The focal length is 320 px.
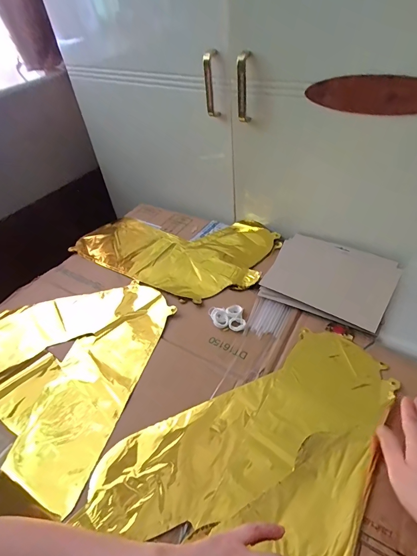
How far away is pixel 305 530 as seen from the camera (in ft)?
1.073

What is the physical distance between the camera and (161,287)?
59.4 centimetres

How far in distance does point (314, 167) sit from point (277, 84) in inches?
6.32

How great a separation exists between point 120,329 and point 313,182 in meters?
0.450

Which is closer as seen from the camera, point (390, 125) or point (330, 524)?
point (330, 524)

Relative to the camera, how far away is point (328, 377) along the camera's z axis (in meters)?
0.441

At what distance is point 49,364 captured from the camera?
0.492 m

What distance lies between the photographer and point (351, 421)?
1.282 ft

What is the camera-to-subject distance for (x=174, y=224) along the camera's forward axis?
756 millimetres

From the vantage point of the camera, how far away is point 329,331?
1.629 ft

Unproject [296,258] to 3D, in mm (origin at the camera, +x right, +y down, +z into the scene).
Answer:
(172, -38, 629)

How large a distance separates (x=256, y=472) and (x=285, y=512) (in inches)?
1.82

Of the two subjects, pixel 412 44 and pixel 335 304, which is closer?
pixel 335 304

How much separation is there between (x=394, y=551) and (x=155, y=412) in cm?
28.9

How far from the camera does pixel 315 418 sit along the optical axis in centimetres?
39.9

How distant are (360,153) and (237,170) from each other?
9.14 inches

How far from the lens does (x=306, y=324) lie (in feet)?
1.670

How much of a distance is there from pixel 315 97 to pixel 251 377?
1.420ft

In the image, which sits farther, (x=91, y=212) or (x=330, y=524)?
(x=91, y=212)

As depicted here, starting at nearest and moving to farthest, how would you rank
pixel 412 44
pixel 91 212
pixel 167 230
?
pixel 167 230 < pixel 91 212 < pixel 412 44

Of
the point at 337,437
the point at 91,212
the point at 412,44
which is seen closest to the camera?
the point at 337,437

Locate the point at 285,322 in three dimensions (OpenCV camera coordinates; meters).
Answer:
(0.124, 0.072, 0.518)

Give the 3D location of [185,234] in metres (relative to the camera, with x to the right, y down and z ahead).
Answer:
(-0.052, -0.099, 0.725)
